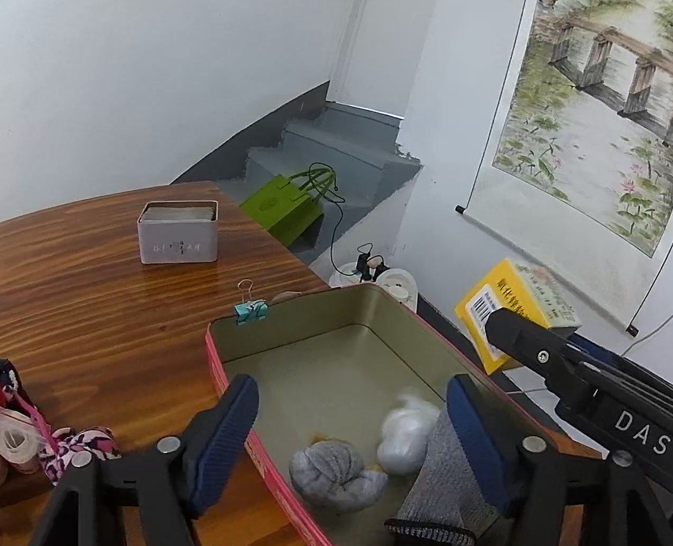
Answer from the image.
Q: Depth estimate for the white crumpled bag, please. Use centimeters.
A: Roughly 20.7 cm
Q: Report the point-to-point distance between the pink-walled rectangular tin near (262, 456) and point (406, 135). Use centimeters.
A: Roughly 145.7 cm
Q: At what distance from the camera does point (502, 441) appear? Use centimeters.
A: Roughly 7.3 cm
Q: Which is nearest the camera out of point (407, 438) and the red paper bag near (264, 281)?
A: Not in view
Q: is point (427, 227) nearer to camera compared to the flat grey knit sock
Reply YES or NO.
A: NO
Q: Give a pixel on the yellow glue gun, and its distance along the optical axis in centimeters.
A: No yellow glue gun in view
